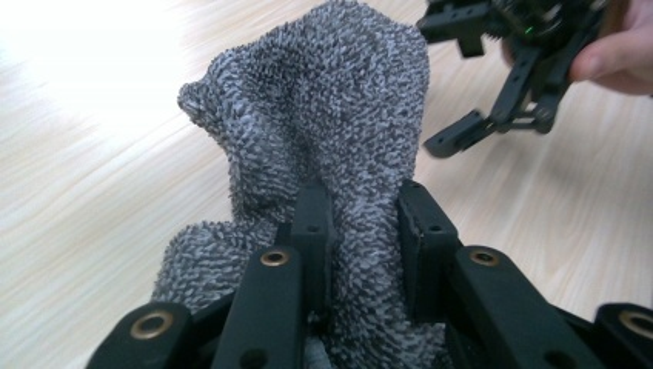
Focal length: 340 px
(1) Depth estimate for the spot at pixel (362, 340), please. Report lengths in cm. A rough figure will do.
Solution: Around 7 cm
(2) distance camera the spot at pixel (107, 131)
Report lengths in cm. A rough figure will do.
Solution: Around 25 cm
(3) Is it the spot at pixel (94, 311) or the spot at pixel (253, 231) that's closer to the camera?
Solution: The spot at pixel (253, 231)
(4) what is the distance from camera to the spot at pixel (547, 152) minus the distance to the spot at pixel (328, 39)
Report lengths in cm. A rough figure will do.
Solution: Around 23 cm
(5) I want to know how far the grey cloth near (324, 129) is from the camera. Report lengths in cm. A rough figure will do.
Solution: Around 9 cm
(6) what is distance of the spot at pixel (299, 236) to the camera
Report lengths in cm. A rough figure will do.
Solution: Around 6 cm
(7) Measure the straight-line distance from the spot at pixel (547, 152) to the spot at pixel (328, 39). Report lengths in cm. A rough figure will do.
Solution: Around 31 cm
